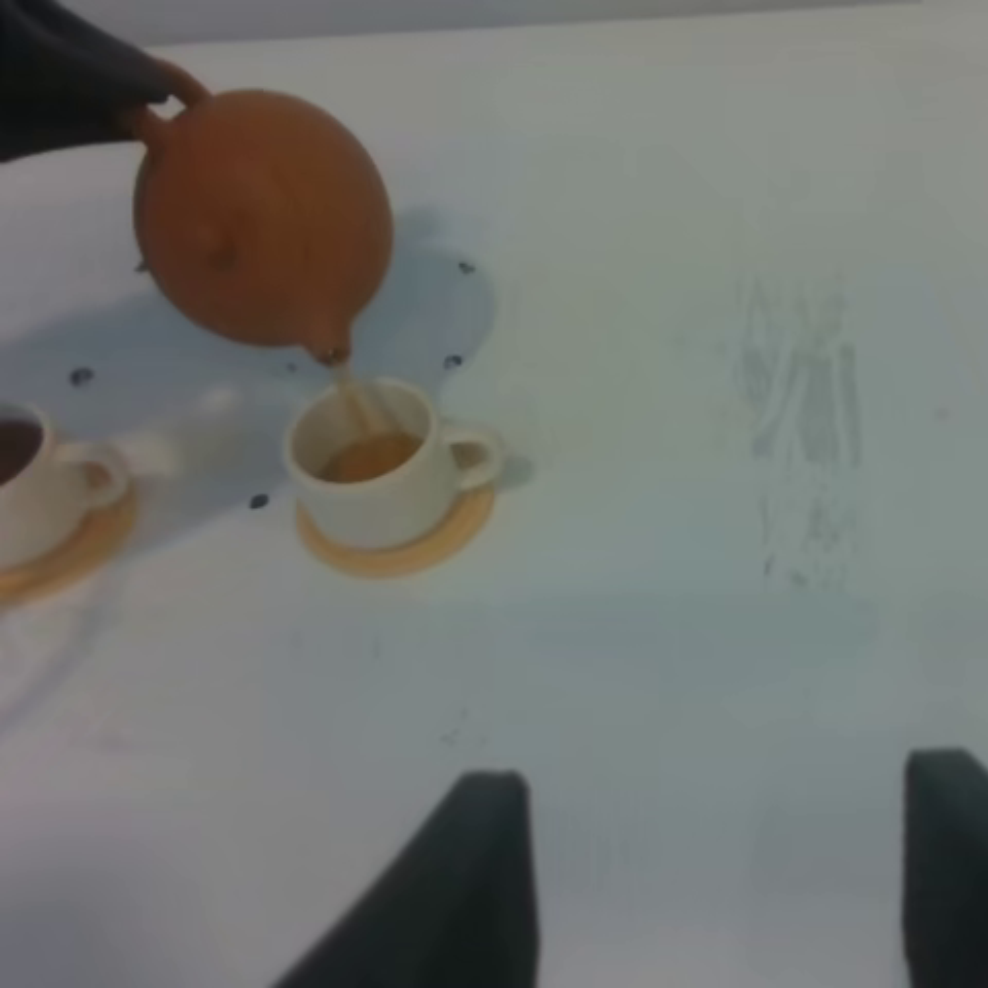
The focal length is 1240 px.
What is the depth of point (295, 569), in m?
0.451
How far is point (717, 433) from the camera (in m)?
0.477
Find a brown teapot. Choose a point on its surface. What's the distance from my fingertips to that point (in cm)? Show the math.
Where the fingertips would meet: at (702, 821), depth ≈ 12.0 cm
Brown teapot: at (262, 221), depth ≈ 38.7 cm
Ahead = object depth − fingertip depth = 38.7 − 12.0 = 26.7 cm
Right of the fingertips ≈ -12.6 cm
Down from the fingertips ≈ -11.8 cm
Straight-line distance = √(ahead² + right² + down²) = √(26.7² + (-12.6)² + (-11.8)²) = 31.8 cm
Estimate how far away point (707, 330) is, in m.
0.517
